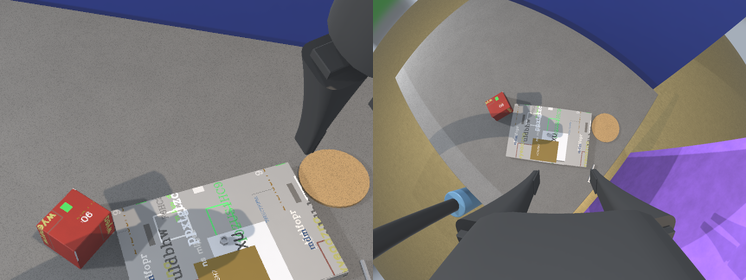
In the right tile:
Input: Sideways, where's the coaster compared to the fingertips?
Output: Right 12.5 cm.
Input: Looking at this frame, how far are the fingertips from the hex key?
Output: Approximately 30.3 cm.
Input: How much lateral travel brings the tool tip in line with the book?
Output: Left 0.8 cm.
